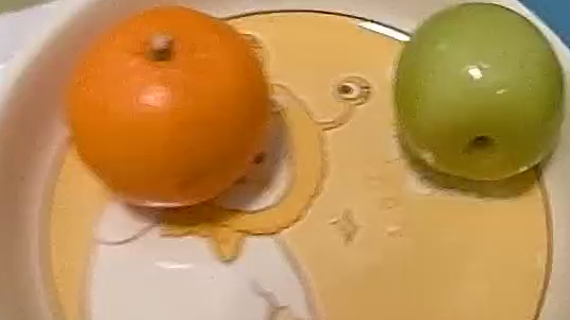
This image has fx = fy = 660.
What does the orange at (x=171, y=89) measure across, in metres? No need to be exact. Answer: 0.06 m.
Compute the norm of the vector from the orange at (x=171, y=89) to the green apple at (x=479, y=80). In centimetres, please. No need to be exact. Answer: 8 cm.
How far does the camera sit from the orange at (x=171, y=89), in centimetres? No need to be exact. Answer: 17 cm.
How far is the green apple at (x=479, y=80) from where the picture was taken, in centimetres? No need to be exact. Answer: 17 cm.
